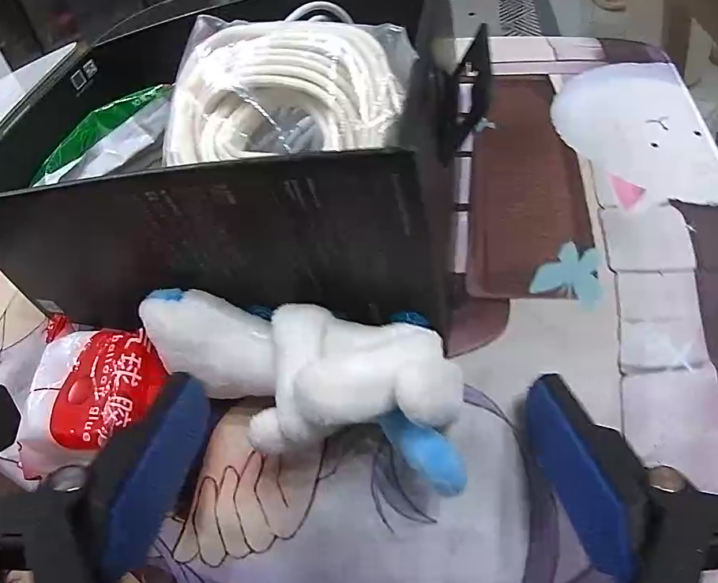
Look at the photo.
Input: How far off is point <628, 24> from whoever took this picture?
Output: approximately 24.9 centimeters
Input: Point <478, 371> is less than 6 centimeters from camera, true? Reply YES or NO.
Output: NO
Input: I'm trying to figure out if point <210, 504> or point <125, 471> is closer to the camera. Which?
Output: point <125, 471>
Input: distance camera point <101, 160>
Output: approximately 13.9 centimeters
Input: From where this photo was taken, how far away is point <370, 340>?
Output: approximately 11.1 centimeters
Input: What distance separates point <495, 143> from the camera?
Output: approximately 19.2 centimeters
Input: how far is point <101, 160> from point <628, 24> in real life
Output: approximately 31.7 centimeters
